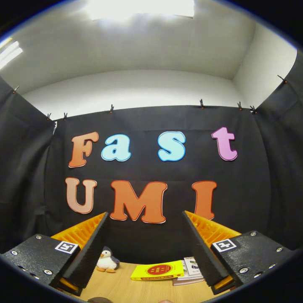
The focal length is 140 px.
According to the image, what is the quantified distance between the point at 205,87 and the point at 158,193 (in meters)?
2.119

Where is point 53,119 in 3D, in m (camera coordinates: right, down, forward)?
(-1.328, -0.517, 1.489)

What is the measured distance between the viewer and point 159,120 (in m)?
1.156

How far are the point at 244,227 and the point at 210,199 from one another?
0.407 metres

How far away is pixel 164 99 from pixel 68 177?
5.470ft

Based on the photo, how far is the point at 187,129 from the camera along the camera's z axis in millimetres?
1089

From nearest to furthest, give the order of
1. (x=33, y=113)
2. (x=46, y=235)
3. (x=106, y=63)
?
(x=46, y=235), (x=33, y=113), (x=106, y=63)

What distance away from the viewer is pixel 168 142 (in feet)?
3.420

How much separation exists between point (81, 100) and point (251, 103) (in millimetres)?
2903

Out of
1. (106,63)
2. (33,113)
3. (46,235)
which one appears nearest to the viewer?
(46,235)

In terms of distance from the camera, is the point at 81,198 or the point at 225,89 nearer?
the point at 81,198

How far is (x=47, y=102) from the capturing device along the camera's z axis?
2.004 meters

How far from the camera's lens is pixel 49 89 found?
2196 mm

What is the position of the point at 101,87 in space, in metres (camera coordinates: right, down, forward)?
(-0.841, -1.282, 2.031)

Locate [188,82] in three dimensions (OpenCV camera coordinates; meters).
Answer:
(0.642, -1.360, 2.042)

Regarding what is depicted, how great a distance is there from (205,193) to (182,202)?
0.580ft

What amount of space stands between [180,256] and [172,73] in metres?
2.888

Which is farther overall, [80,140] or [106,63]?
[106,63]

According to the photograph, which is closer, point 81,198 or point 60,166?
point 81,198

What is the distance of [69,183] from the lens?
975 mm

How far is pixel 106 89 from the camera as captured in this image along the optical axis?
1991 millimetres

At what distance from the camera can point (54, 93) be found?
2090mm

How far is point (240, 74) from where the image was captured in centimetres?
185.5
